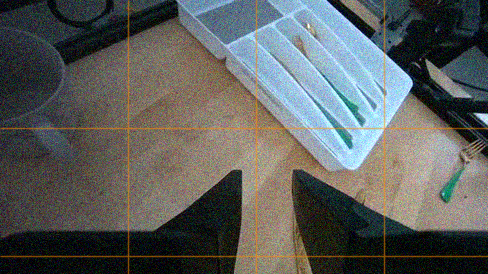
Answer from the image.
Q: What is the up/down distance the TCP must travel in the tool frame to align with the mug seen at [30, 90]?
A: 1.2 cm up
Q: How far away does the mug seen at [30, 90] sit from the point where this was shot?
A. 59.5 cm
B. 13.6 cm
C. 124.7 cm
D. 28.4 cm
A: D. 28.4 cm
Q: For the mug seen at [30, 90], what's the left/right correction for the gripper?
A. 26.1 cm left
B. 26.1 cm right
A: A. 26.1 cm left
